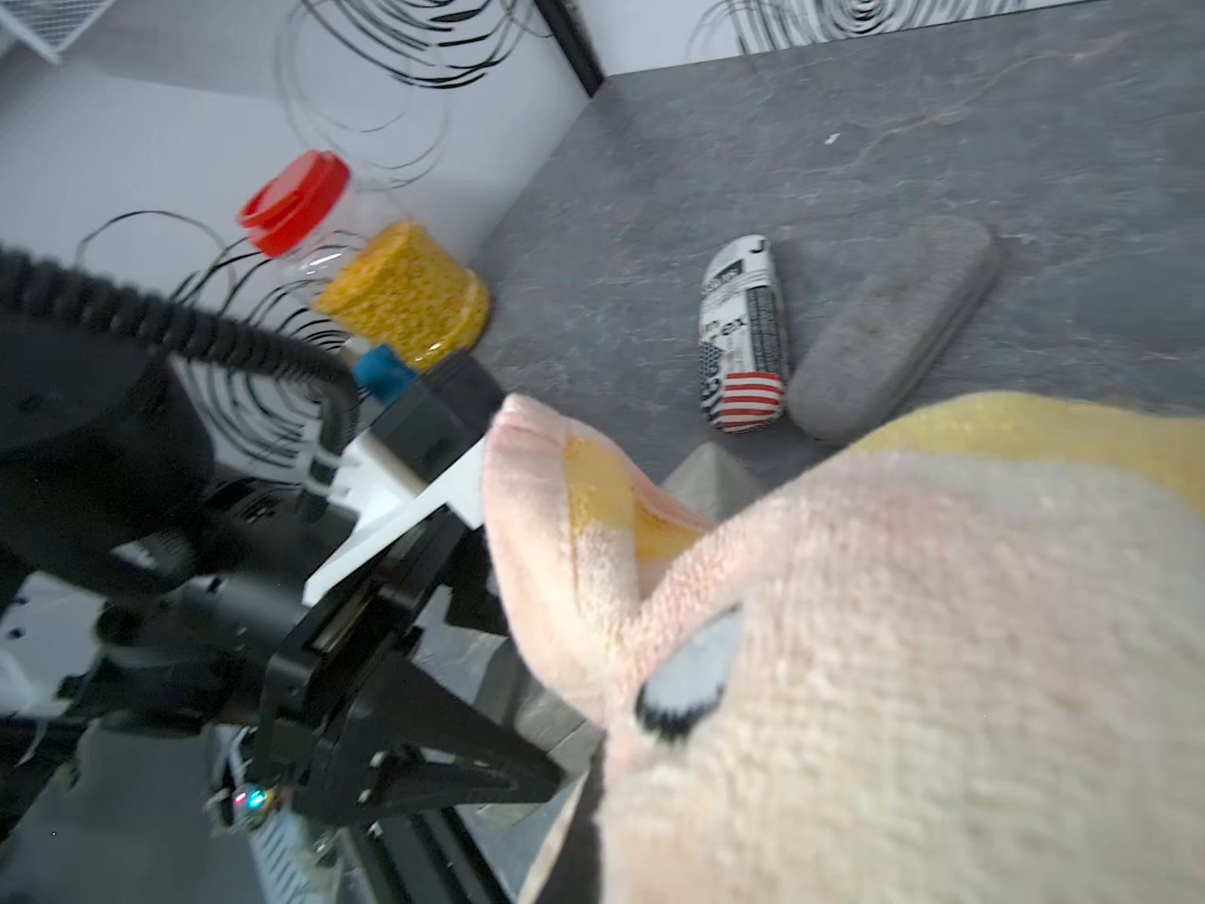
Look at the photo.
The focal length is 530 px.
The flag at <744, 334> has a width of 6.5 centimetres.
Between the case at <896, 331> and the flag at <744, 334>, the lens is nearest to the case.
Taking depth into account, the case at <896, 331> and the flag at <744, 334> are 9.9 centimetres apart.
